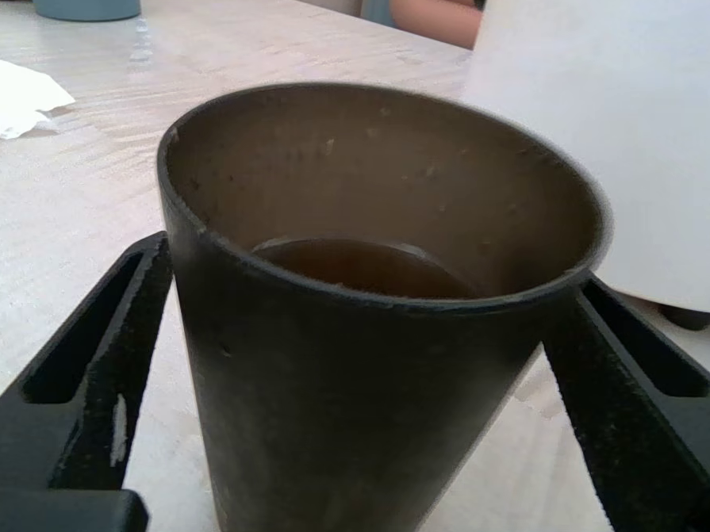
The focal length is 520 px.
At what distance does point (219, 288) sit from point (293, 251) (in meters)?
0.058

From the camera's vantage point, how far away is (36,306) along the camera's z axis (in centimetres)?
21.5

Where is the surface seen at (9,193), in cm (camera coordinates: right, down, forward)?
(-20.7, -4.3, 28.7)

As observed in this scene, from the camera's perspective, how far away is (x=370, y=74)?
54.5 centimetres

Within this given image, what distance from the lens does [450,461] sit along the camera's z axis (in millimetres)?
92

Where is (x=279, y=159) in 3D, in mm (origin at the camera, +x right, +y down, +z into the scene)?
(-17, -24, 114)

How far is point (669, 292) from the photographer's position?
0.834 feet

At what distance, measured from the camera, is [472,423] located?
3.33 inches

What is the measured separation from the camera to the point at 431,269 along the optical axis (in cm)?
12.8

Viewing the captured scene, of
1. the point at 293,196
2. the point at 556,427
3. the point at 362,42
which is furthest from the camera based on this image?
the point at 362,42

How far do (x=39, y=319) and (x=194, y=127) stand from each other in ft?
0.542

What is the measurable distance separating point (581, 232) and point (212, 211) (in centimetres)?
7.0

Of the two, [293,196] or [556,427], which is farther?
[556,427]

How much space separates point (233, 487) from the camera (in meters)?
0.103

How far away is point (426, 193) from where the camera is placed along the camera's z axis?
124 mm

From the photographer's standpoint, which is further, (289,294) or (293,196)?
(293,196)

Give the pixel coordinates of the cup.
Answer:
[363,390]

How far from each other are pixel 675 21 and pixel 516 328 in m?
0.197
